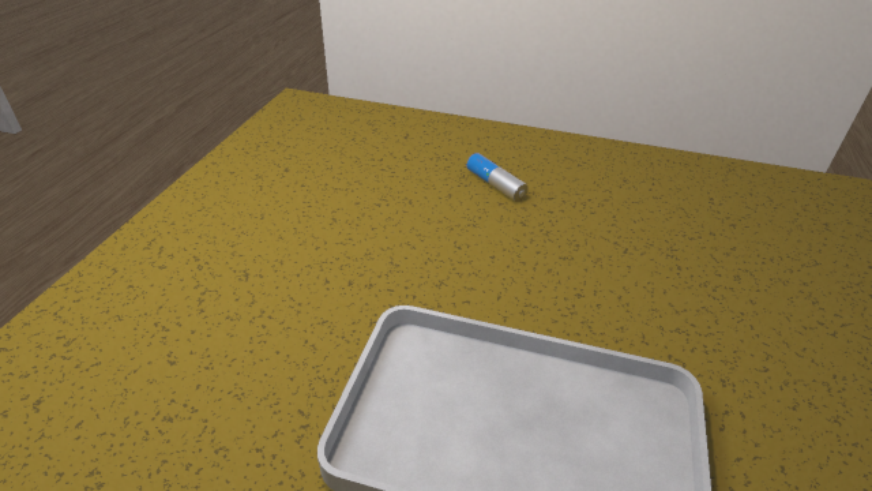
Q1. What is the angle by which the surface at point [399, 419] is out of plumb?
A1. 90 degrees

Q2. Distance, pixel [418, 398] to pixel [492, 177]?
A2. 24.0 centimetres

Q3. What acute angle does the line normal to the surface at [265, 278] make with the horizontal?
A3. 90 degrees

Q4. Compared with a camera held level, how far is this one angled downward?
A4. 40 degrees

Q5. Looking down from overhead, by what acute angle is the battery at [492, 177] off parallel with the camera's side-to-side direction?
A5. 53 degrees

